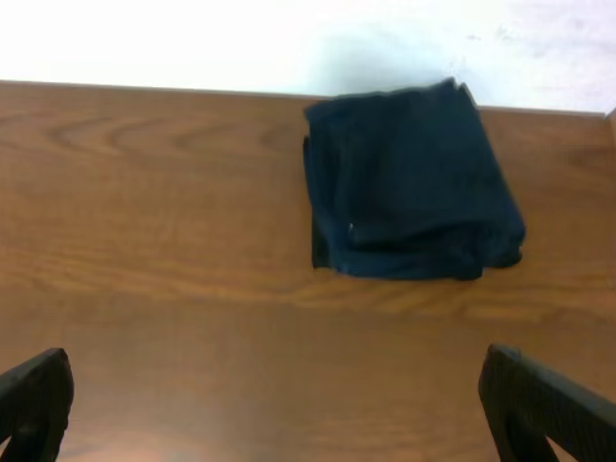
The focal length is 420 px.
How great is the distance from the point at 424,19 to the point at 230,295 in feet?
1.446

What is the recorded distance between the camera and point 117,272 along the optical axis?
54.3cm

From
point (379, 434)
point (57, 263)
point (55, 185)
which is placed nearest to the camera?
point (379, 434)

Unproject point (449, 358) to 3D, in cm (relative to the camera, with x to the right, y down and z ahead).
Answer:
(17.5, 15.9, 53.4)

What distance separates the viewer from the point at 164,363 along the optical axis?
0.502 m

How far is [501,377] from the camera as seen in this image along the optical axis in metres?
0.091

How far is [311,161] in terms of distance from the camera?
56.2cm

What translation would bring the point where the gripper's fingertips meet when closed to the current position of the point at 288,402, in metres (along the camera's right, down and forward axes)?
(-0.016, 0.170, 0.403)

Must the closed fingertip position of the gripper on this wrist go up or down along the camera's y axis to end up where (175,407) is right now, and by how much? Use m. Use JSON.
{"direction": "down", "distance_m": 0.176}

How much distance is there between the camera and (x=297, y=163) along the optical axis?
2.075 ft

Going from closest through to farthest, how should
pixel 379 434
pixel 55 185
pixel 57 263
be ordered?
pixel 379 434
pixel 57 263
pixel 55 185

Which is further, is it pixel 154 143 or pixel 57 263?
pixel 154 143

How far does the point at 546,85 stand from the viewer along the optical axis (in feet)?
2.156

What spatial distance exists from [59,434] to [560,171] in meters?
0.733

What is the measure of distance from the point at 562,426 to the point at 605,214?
26.95 inches

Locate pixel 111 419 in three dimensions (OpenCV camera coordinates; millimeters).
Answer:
(-233, 222, 471)

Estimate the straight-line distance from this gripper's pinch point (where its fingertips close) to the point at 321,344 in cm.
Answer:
44.8

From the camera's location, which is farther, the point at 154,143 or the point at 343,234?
the point at 154,143

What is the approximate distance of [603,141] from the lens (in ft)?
2.261

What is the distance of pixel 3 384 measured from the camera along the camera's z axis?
70 millimetres

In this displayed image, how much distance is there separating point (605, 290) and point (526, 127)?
26.9 cm

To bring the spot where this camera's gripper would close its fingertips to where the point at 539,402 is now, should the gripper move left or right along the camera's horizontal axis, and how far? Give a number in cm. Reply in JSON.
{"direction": "right", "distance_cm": 5.0}

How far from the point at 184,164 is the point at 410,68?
36.5cm

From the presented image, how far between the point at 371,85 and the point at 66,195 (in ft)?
1.613

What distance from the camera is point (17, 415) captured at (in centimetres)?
7.2

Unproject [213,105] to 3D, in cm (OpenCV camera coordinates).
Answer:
(-15.4, -20.3, 66.4)

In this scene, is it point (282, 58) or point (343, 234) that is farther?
point (282, 58)
